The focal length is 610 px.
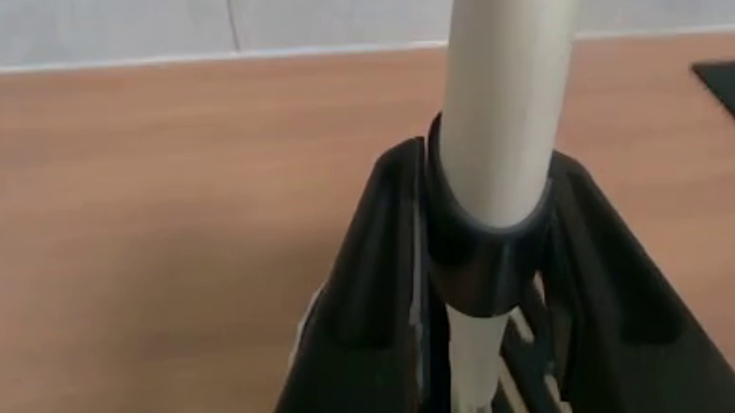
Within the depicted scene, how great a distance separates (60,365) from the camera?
1.321ft

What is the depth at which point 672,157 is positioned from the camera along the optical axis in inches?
22.25

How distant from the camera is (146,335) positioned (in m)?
0.418

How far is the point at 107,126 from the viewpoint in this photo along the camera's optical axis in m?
0.559

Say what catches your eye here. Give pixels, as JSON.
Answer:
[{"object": "cream-handled utensil", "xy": [515, 17]}]

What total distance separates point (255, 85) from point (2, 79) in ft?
0.749

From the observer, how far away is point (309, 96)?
60.1 cm

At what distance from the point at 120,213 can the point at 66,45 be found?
0.265m

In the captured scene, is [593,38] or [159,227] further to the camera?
[593,38]

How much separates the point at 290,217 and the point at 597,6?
46.0 centimetres

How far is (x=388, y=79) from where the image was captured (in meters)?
0.624

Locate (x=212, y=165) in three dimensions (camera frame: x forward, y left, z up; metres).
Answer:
(0.531, 0.129, 0.035)

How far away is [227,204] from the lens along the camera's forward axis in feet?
1.638

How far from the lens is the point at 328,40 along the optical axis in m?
0.688

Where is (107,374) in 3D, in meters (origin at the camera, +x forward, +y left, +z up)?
(0.399, 0.160, -0.104)

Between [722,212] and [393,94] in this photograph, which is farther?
[393,94]

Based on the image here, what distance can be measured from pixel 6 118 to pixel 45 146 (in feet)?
0.189

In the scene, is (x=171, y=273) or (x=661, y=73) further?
(x=661, y=73)
